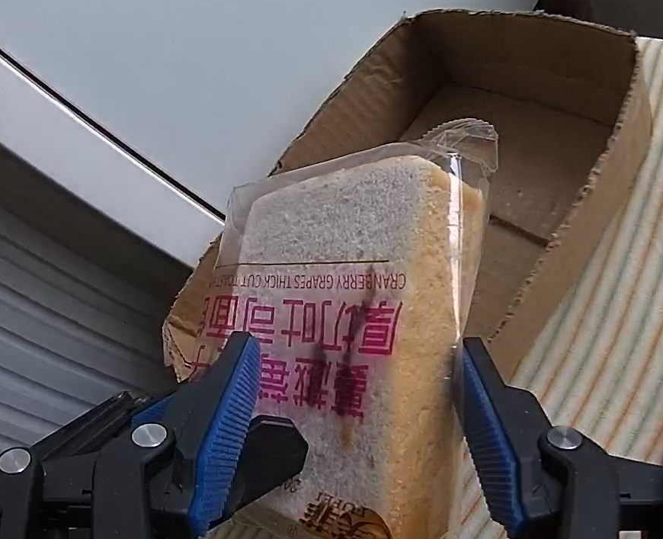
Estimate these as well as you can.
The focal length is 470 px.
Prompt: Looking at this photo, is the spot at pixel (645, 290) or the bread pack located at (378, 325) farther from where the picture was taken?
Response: The spot at pixel (645, 290).

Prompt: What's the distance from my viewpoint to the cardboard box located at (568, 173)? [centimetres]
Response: That's 21.2 cm.

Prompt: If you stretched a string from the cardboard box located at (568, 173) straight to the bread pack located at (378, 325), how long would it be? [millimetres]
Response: 166 mm or so.

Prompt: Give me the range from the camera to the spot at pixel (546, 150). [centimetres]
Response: Looks like 22.6 cm.

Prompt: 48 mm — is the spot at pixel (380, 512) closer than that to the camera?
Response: No.

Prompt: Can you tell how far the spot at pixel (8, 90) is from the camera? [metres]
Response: It's 0.188 m away.

